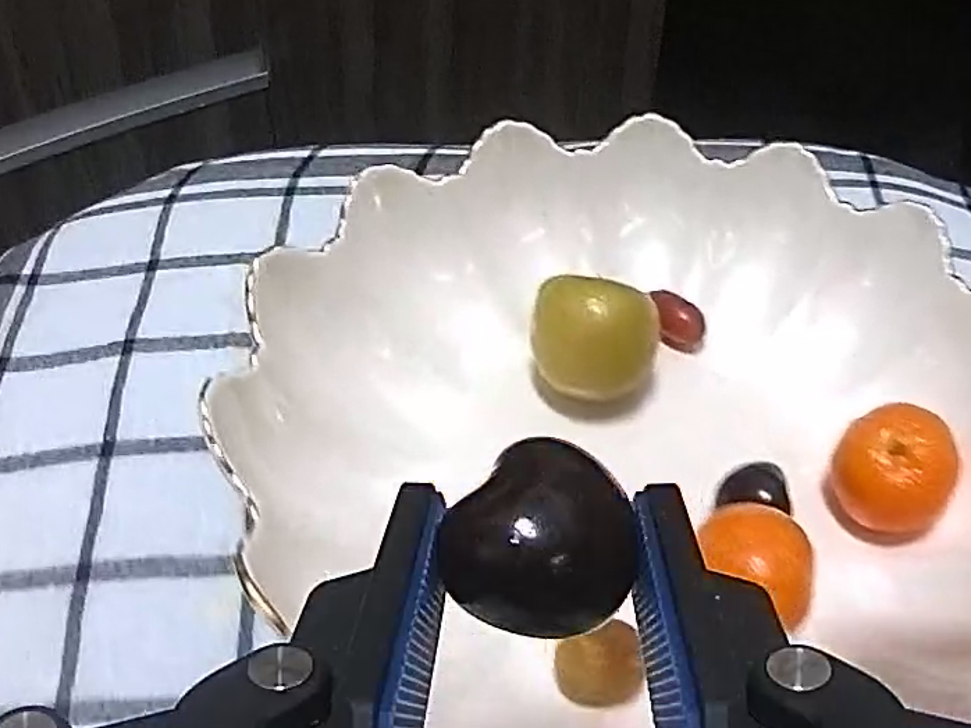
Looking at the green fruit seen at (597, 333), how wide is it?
4.5cm

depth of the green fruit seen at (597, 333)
29.6cm

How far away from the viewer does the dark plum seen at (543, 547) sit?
10.6cm

